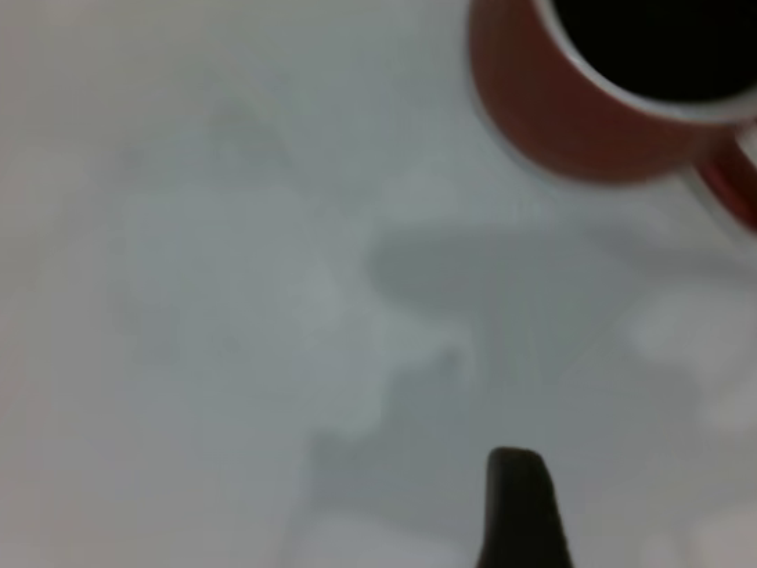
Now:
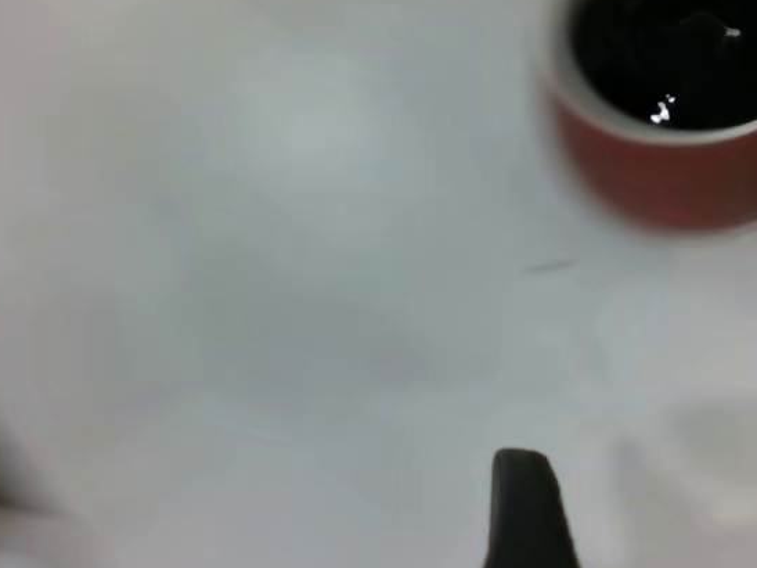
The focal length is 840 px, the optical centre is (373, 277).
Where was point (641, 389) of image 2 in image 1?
[249, 21]
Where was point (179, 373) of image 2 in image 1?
out of view
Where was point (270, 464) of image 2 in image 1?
out of view
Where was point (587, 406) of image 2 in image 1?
[192, 36]
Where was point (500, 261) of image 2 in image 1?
out of view
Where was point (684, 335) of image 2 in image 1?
out of view
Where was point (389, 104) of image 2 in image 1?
out of view
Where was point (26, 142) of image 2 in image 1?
out of view
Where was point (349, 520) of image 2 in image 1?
out of view
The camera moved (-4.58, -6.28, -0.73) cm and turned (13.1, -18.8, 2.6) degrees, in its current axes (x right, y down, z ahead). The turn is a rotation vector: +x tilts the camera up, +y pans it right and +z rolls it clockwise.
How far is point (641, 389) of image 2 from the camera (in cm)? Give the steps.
Same point in image 1: (249, 21)
Lens distortion: small
Without the rotation = (249, 21) rotated by (-13.1, 18.8, -2.6) degrees = (521, 221)
Parallax in y = 221 - 389 = -168 px
Pixels from centre = 221 - 277 = -56 px
Depth = (focal length · move down - pixels from centre · move ahead) / parallax = (840 · (-6.28) - (-56) · (-0.73)) / (-168) = (-5275.2 - 40.88) / (-168) = -5316.08 / (-168) = 31.6 cm
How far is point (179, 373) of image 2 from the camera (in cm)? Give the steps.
Same point in image 1: out of view, so can't triangulate
Depth by eye ≈ 37.5 cm
